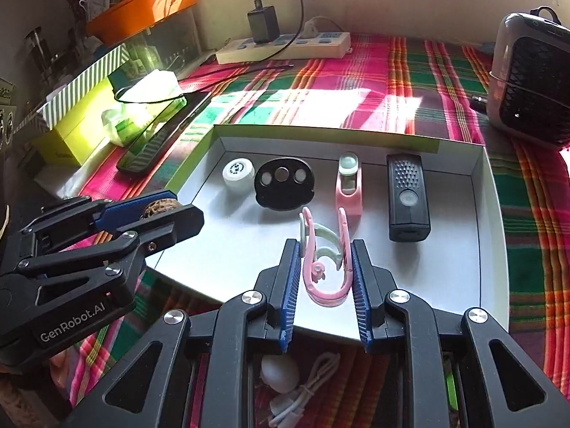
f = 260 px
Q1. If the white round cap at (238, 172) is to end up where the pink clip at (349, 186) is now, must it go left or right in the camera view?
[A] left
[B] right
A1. B

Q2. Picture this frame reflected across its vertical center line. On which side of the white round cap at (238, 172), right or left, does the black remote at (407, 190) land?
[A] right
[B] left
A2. B

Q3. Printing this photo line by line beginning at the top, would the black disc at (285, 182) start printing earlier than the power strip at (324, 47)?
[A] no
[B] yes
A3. A

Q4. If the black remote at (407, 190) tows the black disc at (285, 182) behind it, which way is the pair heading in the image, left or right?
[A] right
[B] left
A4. A

